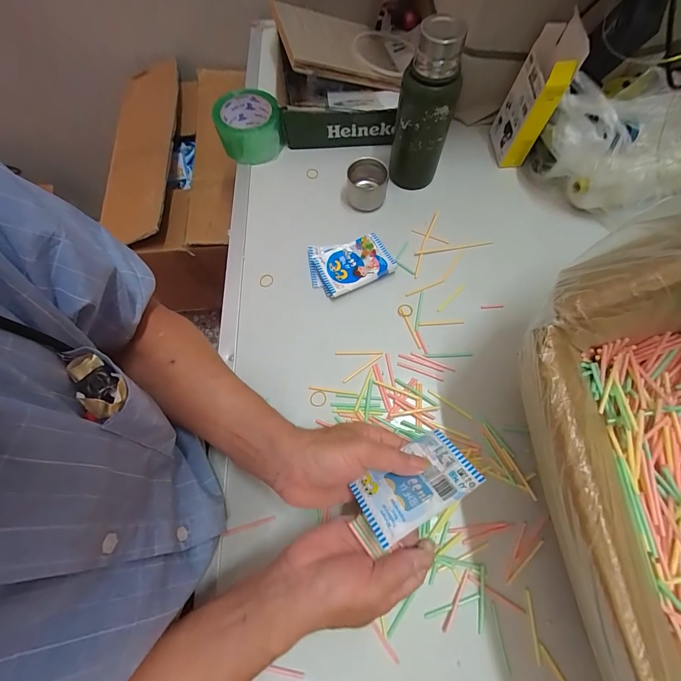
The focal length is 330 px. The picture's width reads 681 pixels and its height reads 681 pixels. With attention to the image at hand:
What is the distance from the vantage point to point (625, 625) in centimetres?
19.7

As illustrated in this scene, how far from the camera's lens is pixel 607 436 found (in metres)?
0.315

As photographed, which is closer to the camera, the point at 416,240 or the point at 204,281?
the point at 416,240

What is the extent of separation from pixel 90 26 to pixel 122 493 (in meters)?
1.161

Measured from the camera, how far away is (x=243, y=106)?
56.1 centimetres

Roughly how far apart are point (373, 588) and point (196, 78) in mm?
1065

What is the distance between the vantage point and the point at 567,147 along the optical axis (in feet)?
1.569

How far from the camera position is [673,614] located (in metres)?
0.249

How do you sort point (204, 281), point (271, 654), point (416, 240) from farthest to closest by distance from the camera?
point (204, 281) > point (416, 240) > point (271, 654)

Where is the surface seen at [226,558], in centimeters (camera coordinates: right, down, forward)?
(-12.5, 23.9, 36.7)

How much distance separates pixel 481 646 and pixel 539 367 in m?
0.297

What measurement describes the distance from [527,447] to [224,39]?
996 millimetres

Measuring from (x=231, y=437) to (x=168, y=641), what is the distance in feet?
0.521

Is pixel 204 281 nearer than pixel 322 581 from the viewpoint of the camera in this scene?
No

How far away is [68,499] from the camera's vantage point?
18.6 centimetres

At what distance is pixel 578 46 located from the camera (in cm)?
48.9

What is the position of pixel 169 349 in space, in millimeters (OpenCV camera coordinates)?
(-164, 8, 320)

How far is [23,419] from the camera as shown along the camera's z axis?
0.552 ft

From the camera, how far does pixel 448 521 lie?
0.375 m

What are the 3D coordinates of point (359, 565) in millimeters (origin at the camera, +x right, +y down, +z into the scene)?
(16, 190, 282)

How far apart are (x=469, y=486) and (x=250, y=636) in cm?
20.7

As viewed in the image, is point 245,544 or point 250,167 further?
point 250,167

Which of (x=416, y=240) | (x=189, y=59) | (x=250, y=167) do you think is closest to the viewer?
(x=416, y=240)
